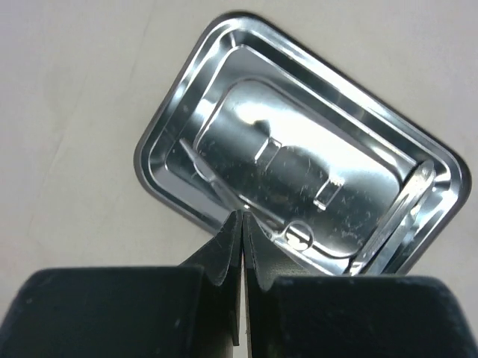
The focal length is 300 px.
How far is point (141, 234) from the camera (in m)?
0.260
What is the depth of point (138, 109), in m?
0.240
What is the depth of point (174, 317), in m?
0.031
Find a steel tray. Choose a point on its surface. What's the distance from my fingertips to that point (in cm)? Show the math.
Where the fingertips would meet: at (242, 219), depth ≈ 14.9 cm
Steel tray: at (311, 153), depth ≈ 24.0 cm
Ahead = object depth - fingertip depth = 24.0 - 14.9 = 9.1 cm
Right of the fingertips ≈ 5.5 cm
Down from the fingertips ≈ -4.3 cm
Total distance = sqrt(ahead^2 + right^2 + down^2) = sqrt(9.1^2 + 5.5^2 + (-4.3)^2) = 11.5 cm
